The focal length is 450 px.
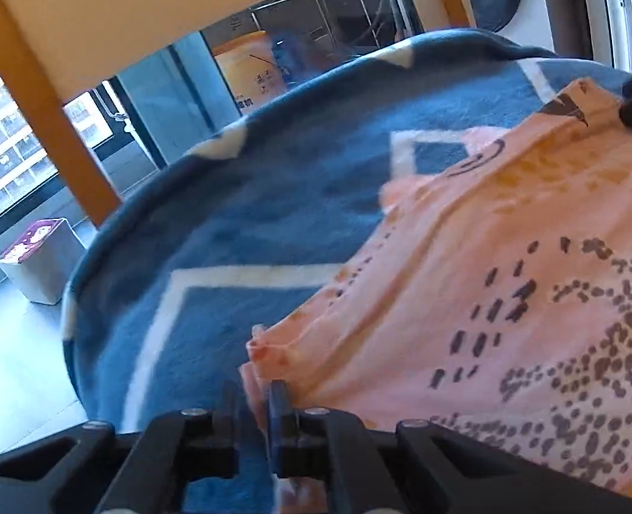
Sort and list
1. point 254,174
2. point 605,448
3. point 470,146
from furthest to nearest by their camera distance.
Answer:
1. point 254,174
2. point 470,146
3. point 605,448

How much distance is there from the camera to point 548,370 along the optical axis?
118 millimetres

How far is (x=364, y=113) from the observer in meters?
0.290

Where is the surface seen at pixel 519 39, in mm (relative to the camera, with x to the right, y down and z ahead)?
(593, -613, 1082)

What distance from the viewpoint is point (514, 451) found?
0.107 m

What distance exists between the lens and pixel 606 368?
0.110 metres

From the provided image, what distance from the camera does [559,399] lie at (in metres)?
0.110

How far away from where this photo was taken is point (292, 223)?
0.742ft

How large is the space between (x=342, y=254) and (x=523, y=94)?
0.183 meters

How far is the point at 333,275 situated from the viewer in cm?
18.8

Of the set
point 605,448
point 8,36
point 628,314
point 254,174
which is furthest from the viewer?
point 254,174

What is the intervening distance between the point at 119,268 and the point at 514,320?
0.213 meters

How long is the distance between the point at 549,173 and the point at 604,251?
1.85 inches

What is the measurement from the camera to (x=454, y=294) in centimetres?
14.6

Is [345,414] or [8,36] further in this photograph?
[8,36]

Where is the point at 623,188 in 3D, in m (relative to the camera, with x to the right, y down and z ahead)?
(0.129, -0.030, 0.154)

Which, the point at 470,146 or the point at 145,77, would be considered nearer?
the point at 470,146

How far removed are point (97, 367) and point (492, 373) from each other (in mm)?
200

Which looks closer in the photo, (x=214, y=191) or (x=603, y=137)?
(x=603, y=137)

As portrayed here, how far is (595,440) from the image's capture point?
0.097m

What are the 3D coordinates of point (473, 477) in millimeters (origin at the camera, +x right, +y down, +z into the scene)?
(32, 41, 76)

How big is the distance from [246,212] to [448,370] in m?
0.149

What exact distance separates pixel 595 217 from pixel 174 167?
0.232m
